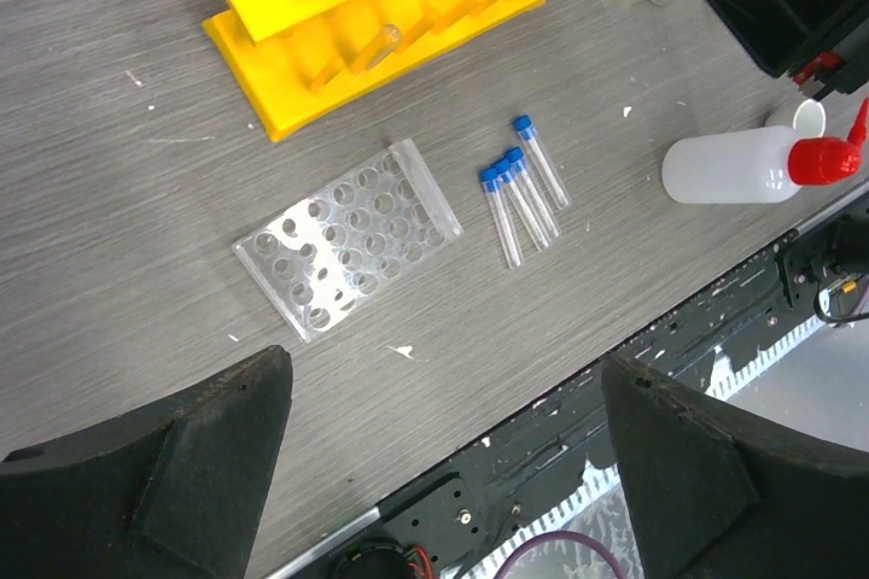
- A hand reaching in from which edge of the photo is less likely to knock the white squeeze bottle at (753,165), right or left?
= left
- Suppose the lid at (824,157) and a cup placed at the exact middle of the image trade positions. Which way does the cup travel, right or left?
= right
